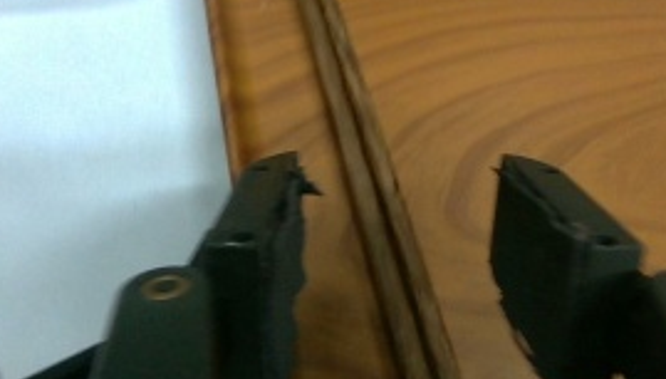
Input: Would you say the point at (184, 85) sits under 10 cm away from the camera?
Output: no
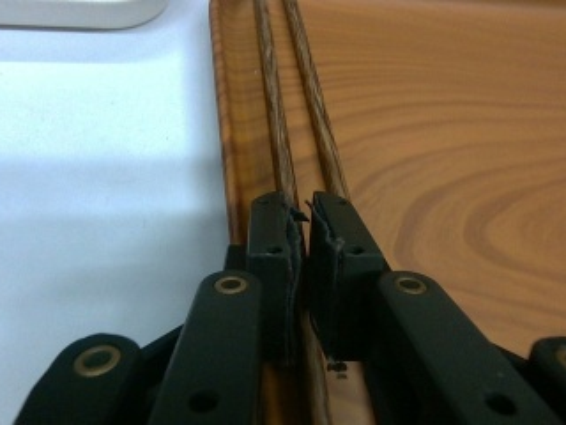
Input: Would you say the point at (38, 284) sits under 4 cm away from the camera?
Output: no
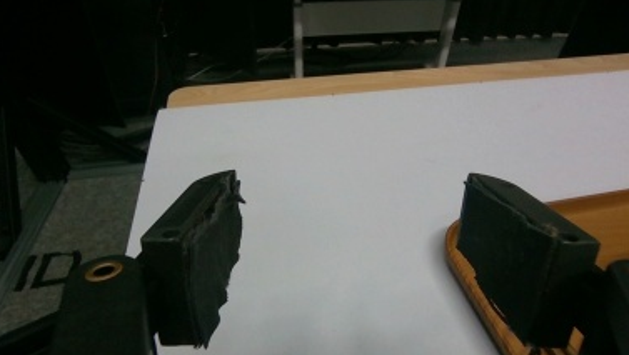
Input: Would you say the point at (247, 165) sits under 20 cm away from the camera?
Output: no
